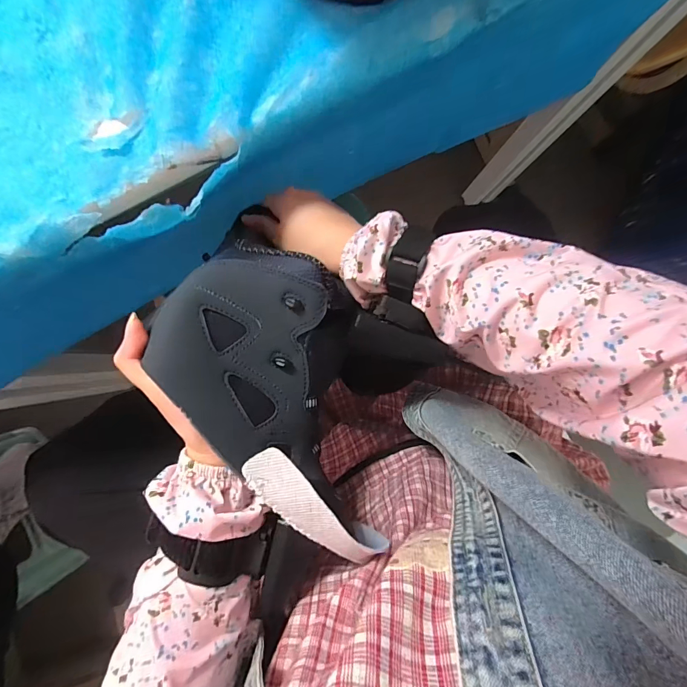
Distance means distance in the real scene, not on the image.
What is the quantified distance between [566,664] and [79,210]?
1.100 ft

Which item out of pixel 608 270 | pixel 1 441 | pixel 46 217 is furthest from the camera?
pixel 1 441

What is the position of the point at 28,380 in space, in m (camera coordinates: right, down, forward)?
(-0.438, 0.051, 0.532)

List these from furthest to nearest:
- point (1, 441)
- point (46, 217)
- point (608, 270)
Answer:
point (1, 441) → point (46, 217) → point (608, 270)

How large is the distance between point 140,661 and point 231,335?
7.86 inches

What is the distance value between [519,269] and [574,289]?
0.033m

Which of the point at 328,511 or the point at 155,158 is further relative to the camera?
the point at 155,158

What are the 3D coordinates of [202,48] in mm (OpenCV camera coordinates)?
(-93, -195, 253)

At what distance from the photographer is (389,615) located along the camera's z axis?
0.552 ft

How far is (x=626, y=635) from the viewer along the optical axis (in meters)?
0.138

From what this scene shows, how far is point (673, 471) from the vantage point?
0.180 metres

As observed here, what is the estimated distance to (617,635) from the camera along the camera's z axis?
5.43 inches

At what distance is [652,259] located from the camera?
2.758 feet

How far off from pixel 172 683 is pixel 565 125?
88.3cm

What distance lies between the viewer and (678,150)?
0.830 meters

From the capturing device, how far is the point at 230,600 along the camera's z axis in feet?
0.803

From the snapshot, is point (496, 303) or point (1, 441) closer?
point (496, 303)

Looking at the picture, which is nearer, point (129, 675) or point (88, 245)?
point (129, 675)

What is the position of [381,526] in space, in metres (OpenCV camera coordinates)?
(0.031, 0.149, 0.312)

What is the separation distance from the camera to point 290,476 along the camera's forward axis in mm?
223

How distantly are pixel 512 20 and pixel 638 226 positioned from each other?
2.785 ft

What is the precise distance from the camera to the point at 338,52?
10.05 inches

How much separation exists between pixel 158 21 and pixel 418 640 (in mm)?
383
